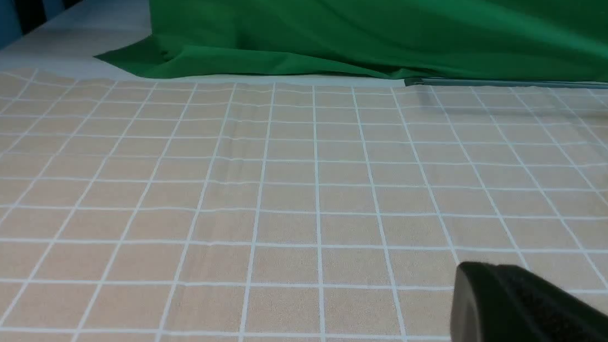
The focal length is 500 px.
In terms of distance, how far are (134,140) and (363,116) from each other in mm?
235

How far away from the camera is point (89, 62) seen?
0.642m

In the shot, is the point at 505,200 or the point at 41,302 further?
the point at 505,200

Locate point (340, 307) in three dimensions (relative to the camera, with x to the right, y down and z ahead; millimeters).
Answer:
(22, 84, 308)

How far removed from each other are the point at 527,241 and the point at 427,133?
169 millimetres

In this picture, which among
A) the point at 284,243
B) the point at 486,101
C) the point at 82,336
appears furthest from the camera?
the point at 486,101

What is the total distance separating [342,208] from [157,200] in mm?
146

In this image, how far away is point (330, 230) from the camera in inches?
14.55

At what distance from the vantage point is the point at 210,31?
2.045 ft

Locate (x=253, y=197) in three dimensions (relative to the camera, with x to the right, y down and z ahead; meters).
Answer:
(-0.040, 0.021, 0.402)

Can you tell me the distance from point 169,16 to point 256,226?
36.3 centimetres

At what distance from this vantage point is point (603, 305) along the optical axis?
31.5 centimetres

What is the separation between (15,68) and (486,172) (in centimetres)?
55.7

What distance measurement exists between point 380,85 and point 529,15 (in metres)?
0.197

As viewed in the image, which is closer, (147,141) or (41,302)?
(41,302)

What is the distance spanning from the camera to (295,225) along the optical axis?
0.373 meters

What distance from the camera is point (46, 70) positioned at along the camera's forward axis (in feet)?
2.001

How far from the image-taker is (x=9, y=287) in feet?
1.030

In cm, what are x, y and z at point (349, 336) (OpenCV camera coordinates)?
(2.6, 9.5, 28.9)

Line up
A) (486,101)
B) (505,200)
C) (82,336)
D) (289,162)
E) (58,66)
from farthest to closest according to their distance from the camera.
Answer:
(58,66) > (486,101) > (289,162) > (505,200) > (82,336)

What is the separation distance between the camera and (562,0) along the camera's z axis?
59.3 cm

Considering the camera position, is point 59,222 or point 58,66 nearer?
point 59,222

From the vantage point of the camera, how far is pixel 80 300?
12.08 inches
